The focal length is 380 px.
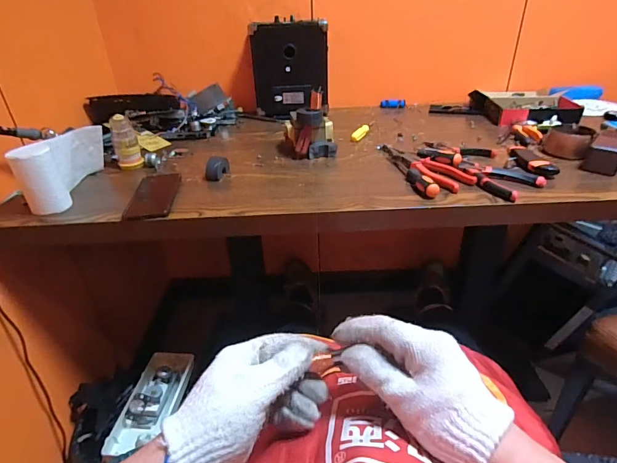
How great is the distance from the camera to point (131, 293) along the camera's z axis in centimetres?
115.4

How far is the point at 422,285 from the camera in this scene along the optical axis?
4.070ft

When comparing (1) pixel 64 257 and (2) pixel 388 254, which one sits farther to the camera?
(2) pixel 388 254

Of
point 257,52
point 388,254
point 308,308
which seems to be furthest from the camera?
point 388,254

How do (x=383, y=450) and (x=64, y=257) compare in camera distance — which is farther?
(x=64, y=257)

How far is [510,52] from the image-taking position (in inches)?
42.42

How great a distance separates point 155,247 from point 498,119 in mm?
1084

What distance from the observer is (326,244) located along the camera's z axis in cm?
141.2

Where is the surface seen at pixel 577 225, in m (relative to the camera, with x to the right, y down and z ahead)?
(0.868, -0.021, 1.225)

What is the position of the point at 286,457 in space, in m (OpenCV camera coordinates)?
(-0.018, 0.189, 0.318)

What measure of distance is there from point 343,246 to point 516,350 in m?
0.642

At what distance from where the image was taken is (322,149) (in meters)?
0.806

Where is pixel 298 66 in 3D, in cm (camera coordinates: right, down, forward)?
(-2.7, -43.7, 100.4)

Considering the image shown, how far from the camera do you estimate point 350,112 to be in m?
1.114

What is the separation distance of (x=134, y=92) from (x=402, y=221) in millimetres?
921

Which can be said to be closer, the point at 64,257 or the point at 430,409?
the point at 430,409

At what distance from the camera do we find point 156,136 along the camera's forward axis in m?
0.923

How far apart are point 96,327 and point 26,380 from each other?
0.913 ft

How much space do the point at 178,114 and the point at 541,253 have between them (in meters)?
1.068

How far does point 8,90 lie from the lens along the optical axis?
2.238 ft

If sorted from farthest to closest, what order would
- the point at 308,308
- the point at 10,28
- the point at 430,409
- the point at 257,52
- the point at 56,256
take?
the point at 308,308
the point at 257,52
the point at 56,256
the point at 10,28
the point at 430,409

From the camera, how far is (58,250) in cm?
87.5

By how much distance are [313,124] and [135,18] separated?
0.570m
